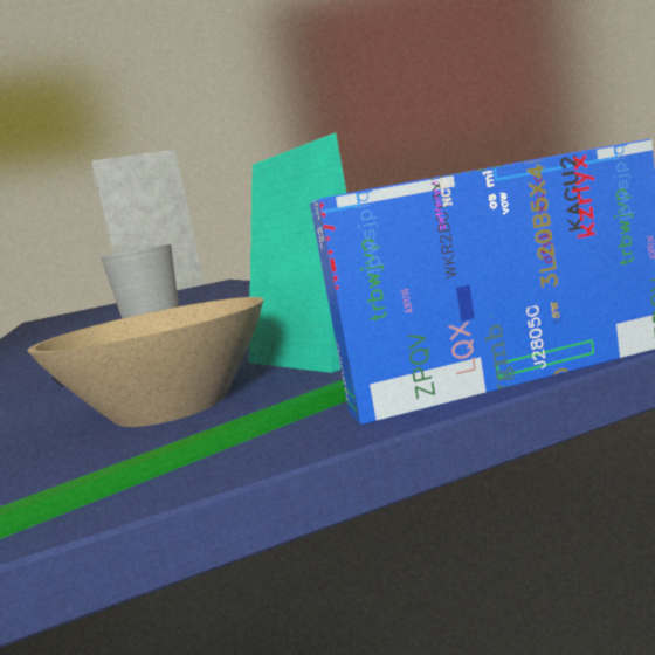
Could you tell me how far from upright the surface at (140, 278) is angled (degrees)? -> 6
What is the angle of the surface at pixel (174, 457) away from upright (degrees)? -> 1
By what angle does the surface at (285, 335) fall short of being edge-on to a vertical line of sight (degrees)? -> 15
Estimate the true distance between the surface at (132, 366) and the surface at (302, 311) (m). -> 0.142
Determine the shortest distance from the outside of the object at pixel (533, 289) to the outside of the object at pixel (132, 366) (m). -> 0.070
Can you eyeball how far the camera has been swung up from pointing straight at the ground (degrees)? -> 81
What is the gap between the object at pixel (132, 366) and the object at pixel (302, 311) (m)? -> 0.033
